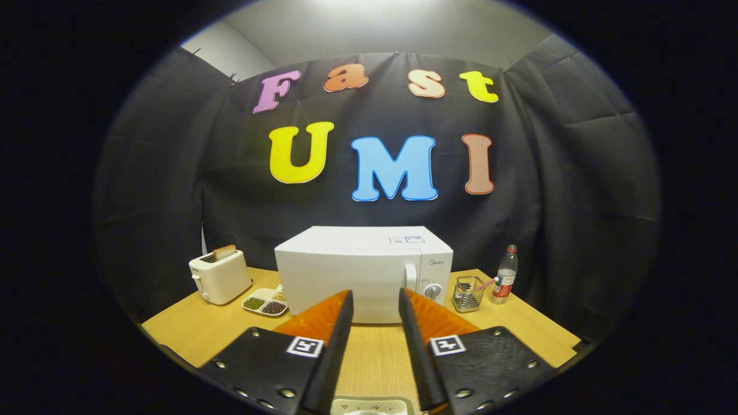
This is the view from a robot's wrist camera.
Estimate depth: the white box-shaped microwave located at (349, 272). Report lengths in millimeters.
The white box-shaped microwave located at (349, 272) is at a depth of 381 millimeters.

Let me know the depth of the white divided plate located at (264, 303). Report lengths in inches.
From the lens, the white divided plate located at (264, 303) is about 18.7 inches away.

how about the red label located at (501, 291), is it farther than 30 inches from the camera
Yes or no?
no

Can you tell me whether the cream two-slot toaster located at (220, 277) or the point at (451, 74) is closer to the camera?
Of the cream two-slot toaster located at (220, 277) and the point at (451, 74), the shallower in depth is the cream two-slot toaster located at (220, 277).

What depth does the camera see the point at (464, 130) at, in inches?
From the lens, the point at (464, 130) is about 28.0 inches away.

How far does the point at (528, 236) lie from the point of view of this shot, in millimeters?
The point at (528, 236) has a depth from the camera of 636 millimeters.

